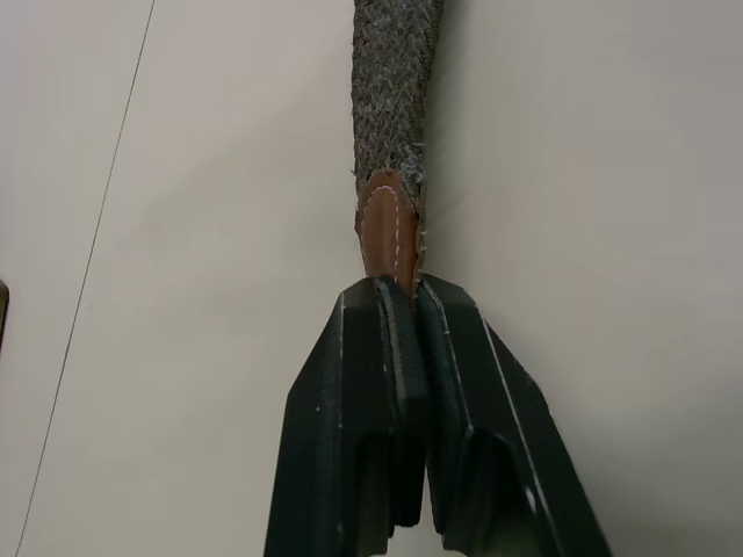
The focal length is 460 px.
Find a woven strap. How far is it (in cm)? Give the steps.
Location: (396, 31)
Opposite edges: (352, 95), (424, 102)
Apparent size = √((424 − 352)² + (102 − 95)²) = 72 px
Actual size ≈ 1.7 cm
Depth = focal length × actual size / apparent size = 460 × 1.7 / 72 = 10.9 cm
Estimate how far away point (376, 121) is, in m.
0.10
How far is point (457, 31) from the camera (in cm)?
11.9
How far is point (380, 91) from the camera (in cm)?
10.3
